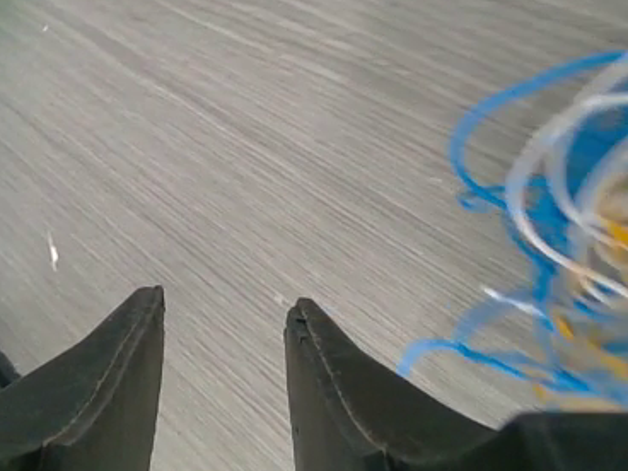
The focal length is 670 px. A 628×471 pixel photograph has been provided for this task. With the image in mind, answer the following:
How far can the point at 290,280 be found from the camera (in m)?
0.27

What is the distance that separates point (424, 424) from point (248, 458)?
240 millimetres

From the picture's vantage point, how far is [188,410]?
321 millimetres

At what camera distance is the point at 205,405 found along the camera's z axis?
1.027ft

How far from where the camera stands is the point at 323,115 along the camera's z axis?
0.823 feet

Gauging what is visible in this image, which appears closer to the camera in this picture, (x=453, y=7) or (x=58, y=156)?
(x=453, y=7)

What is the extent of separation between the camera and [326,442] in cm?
8.2

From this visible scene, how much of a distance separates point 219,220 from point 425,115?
0.11m

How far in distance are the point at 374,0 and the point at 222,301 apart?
14.2cm

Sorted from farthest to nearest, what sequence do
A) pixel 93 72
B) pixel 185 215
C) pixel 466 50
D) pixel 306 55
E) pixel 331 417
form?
pixel 93 72 → pixel 185 215 → pixel 306 55 → pixel 466 50 → pixel 331 417

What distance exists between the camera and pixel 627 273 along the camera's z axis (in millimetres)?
199

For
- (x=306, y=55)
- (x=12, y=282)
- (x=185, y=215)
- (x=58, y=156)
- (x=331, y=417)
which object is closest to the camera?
(x=331, y=417)

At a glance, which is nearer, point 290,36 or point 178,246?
point 290,36

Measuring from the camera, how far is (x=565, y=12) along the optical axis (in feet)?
0.65

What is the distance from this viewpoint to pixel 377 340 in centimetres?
25.1

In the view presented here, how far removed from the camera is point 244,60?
10.58 inches

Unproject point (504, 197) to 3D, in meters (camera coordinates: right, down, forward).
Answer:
(0.059, -0.012, 0.216)

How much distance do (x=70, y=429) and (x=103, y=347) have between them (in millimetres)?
33

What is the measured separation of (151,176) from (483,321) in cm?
16.8

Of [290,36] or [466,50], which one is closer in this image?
[466,50]

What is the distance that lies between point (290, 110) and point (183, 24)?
7.0 centimetres

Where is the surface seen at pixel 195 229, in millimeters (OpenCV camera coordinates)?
(-54, -3, 300)

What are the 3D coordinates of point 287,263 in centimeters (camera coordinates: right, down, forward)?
(-1.1, 1.1, 27.1)
